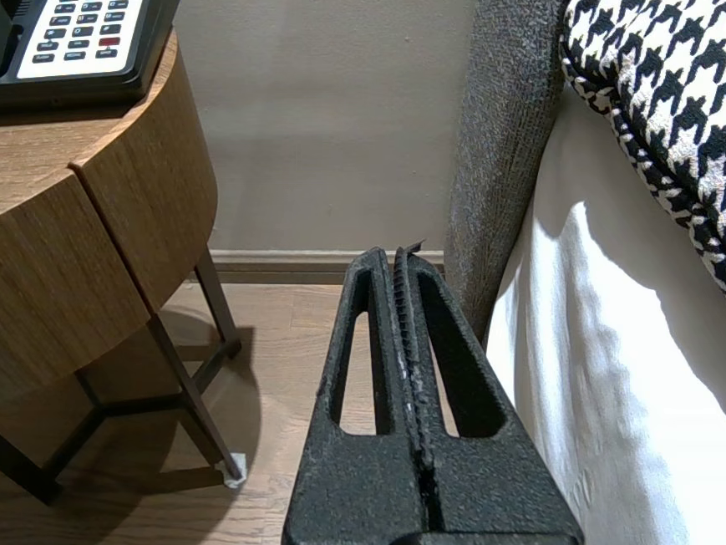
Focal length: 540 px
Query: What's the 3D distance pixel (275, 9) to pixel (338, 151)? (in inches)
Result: 7.7 in
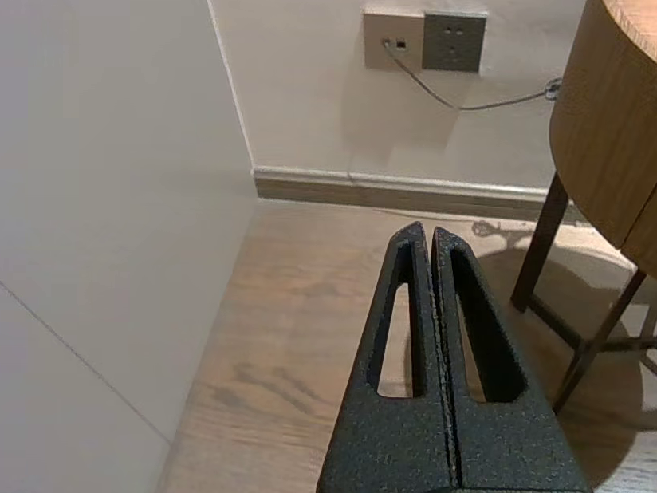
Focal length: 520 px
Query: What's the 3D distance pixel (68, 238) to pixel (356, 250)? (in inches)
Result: 20.0 in
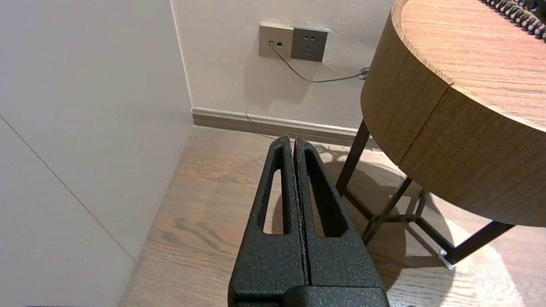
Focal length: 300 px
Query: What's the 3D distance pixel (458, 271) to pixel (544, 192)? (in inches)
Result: 20.1 in
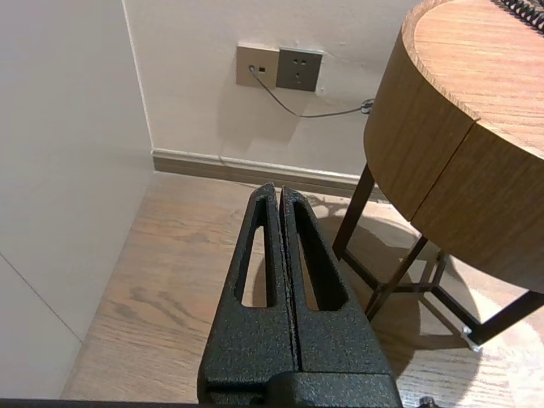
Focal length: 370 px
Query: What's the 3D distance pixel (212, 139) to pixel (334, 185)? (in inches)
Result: 13.2 in
